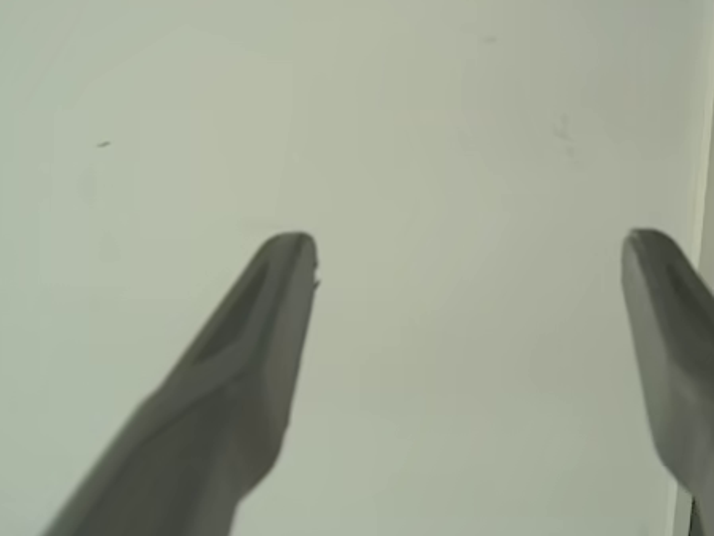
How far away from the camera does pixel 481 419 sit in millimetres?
811

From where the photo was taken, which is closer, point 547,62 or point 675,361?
point 675,361

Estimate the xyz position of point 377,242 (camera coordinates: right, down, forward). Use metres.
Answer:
(0.020, -0.023, 0.708)

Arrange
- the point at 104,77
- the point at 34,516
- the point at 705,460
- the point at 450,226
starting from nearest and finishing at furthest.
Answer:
the point at 705,460 → the point at 104,77 → the point at 450,226 → the point at 34,516

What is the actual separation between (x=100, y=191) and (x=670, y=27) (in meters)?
0.497

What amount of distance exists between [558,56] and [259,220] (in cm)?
29.3

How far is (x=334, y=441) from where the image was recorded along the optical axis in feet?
2.653

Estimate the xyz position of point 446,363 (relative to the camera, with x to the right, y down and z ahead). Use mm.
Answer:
(89, 96, 775)

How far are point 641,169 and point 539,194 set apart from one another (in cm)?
10.0

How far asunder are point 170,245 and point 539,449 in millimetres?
440

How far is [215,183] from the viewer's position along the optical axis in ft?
2.206

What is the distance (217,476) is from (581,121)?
637 millimetres

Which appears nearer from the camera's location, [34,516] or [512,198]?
[512,198]

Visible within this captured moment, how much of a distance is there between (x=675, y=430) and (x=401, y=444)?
752mm

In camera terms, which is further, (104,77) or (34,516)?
(34,516)

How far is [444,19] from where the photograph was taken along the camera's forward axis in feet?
2.031

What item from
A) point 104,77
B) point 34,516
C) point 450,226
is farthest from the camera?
point 34,516

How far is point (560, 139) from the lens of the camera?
67.2 cm

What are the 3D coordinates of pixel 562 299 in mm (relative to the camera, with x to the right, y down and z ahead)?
(203, 32, 751)

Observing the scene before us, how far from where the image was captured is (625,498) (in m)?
0.882

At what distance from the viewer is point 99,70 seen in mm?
625

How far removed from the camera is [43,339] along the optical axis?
0.726 meters

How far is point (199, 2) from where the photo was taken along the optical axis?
60.5 cm
